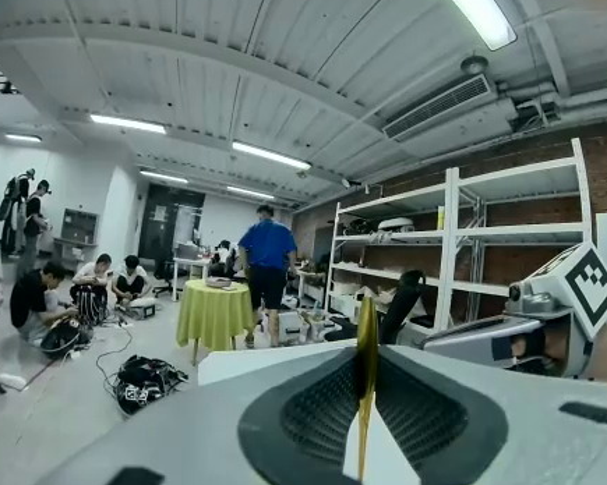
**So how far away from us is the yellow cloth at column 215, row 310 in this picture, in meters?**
1.813 meters

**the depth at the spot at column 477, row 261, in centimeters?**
168.0 centimeters

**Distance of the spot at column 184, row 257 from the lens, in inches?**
153.6 inches

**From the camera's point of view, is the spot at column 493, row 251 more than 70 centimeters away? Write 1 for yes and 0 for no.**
1

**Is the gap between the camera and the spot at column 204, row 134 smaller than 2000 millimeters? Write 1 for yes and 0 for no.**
0

